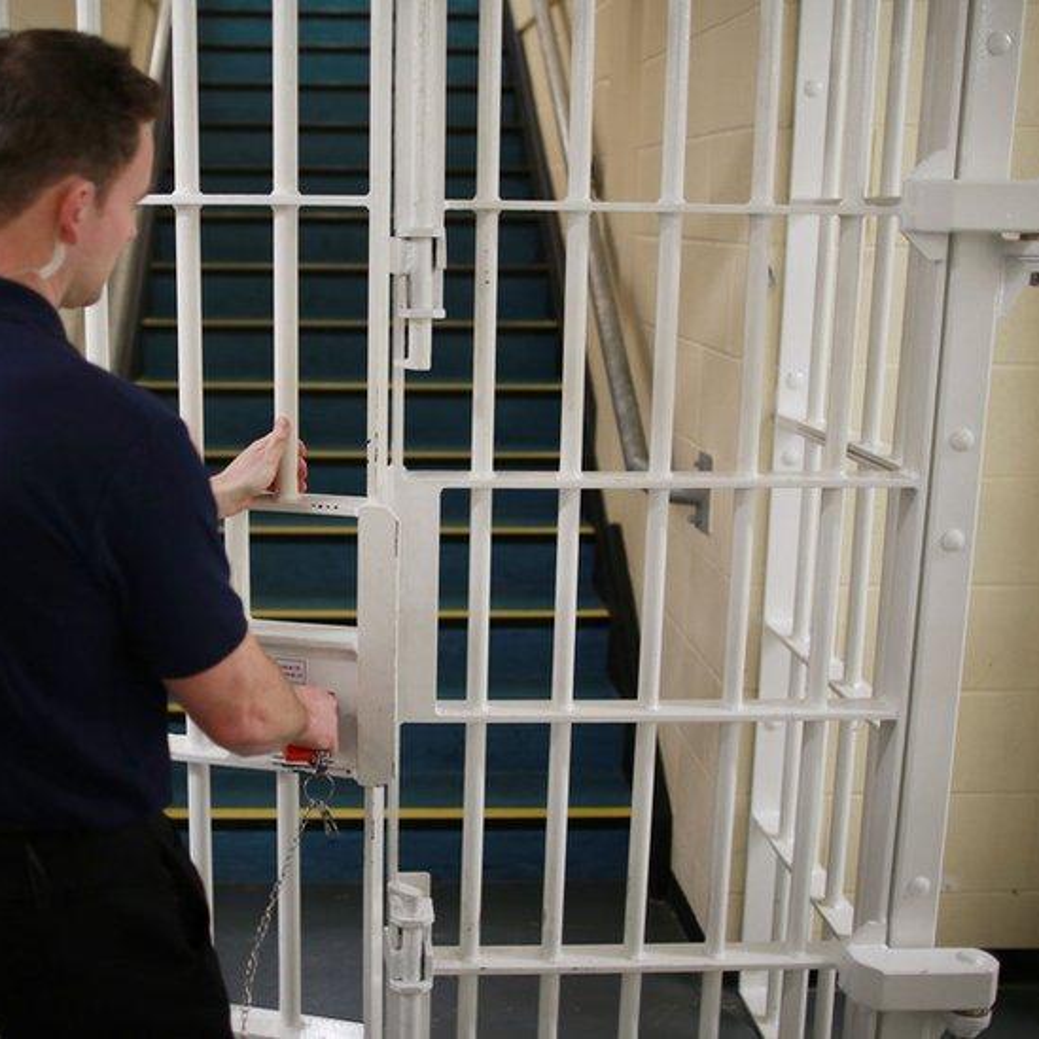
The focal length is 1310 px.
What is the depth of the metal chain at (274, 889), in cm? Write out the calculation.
Opposite edges: (323, 760), (243, 1038)
True size ≈ 41.5 cm
Size in the image = sqrt((323 - 243)^2 + (1038 - 760)^2) = 289 px
Depth = focal length * true size / size in the image = 1310 * 41.5 / 289 = 188.1 cm
